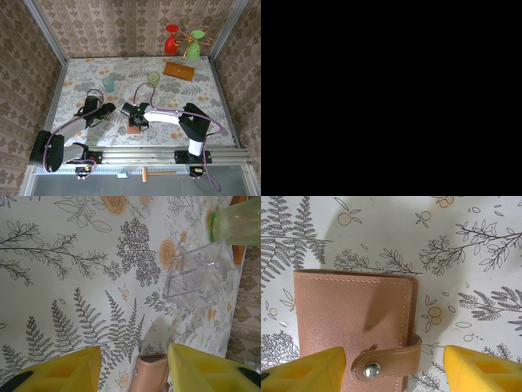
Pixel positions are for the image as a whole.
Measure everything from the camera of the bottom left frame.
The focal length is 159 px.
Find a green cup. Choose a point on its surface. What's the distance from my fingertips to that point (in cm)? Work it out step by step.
Where the fingertips would meet: at (134, 352), depth ≈ 9.4 cm
Green cup: at (240, 220), depth ≈ 27.7 cm
Forward = object depth - fingertip depth = 27.7 - 9.4 = 18.3 cm
Right of the fingertips ≈ 19.0 cm
Down from the fingertips ≈ -16.4 cm
Distance = √(forward² + right² + down²) = √(18.3² + 19.0² + (-16.4)²) = 31.1 cm
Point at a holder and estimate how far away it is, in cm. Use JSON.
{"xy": [153, 371], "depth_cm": 18.7}
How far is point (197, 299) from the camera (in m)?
0.23
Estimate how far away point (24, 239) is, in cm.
9.6
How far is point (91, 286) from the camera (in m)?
0.14
